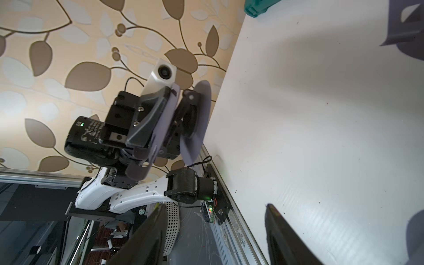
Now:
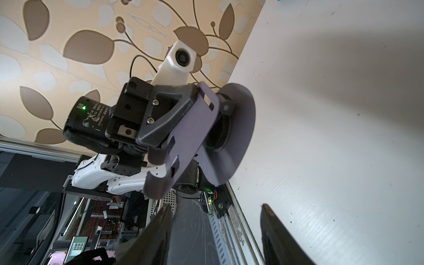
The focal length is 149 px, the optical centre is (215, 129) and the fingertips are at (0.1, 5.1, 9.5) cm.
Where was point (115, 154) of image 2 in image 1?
[112, 165]
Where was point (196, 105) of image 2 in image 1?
[169, 102]
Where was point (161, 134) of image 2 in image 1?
[145, 133]
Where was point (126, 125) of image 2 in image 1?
[117, 131]
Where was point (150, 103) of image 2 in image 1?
[136, 110]
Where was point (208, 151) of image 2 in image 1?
[185, 141]
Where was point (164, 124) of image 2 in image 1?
[146, 123]
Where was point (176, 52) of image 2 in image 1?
[158, 68]
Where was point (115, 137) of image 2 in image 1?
[107, 142]
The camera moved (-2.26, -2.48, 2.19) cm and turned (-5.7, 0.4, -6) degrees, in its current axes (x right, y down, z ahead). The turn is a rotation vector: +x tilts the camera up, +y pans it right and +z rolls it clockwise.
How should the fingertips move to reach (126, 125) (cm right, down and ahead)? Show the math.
Same point in image 1: (117, 131)
Lens distortion: small
Without the rotation = (117, 131) rotated by (5.7, -0.4, 6) degrees = (116, 106)
Disparity in y = 106 - 125 = -19 px
Pixels from centre = 106 - 129 = -23 px
Depth = (focal length × move down - pixels from centre × move ahead) / disparity = (149 × (-2.48) - (-23) × 2.19) / (-19) = (-369.52 - (-50.37)) / (-19) = -319.15 / (-19) = 16.8 cm
Right of the camera = (x - centre x) × depth / focal length = (126 - 215) × 16.8 / 149 = -10.0 cm
Down from the camera = (y - centre y) × depth / focal length = (125 - 129) × 16.8 / 149 = -0.5 cm
From the fingertips = (right, down, depth) - fingertips = (-10.0, -0.5, 16.8) - (0.1, 5.1, 9.5) = (-10.1, -5.6, 7.3) cm
Between the fingers? no
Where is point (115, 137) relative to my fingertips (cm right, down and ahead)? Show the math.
Same point in image 1: (107, 142)
Lens distortion: small
Without the rotation = (107, 142) rotated by (5.7, -0.4, 6) degrees = (105, 116)
Disparity in y = 116 - 137 = -21 px
Pixels from centre = 116 - 129 = -13 px
Depth = (focal length × move down - pixels from centre × move ahead) / disparity = (149 × (-2.48) - (-13) × 2.19) / (-21) = (-369.52 - (-28.47)) / (-21) = -341.05 / (-21) = 16.2 cm
Right of the camera = (x - centre x) × depth / focal length = (115 - 215) × 16.2 / 149 = -10.9 cm
Down from the camera = (y - centre y) × depth / focal length = (137 - 129) × 16.2 / 149 = 0.9 cm
From the fingertips = (right, down, depth) - fingertips = (-10.9, 0.9, 16.2) - (0.1, 5.1, 9.5) = (-11.0, -4.2, 6.7) cm
Between the fingers? no
